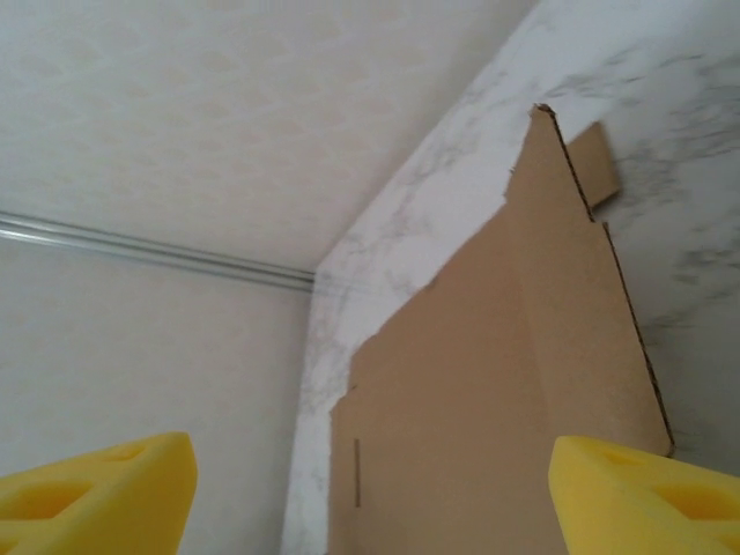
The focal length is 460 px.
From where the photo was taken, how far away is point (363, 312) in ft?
1.67

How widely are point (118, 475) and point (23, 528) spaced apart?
14mm

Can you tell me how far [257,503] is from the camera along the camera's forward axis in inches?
29.14

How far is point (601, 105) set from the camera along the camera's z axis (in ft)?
0.71

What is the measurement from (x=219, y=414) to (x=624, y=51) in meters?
0.74

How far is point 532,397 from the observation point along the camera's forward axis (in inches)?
8.77

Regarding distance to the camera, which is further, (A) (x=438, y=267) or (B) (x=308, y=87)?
(B) (x=308, y=87)

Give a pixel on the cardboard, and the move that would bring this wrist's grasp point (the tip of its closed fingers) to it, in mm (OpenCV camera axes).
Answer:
(497,406), offset (69, 32, 154)

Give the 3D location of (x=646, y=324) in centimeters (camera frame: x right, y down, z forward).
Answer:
(10.6, 1.6, 17.2)

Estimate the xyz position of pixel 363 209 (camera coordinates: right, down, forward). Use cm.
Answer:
(-0.8, -9.4, 59.9)

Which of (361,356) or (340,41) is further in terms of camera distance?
(361,356)

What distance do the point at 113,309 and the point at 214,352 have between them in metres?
0.18

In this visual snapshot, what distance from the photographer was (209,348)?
2.586 feet

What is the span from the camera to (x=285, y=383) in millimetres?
815

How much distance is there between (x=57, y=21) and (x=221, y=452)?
626 millimetres

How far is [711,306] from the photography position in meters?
0.15

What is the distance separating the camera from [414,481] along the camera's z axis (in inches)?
12.75

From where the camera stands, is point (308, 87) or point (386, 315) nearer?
point (308, 87)
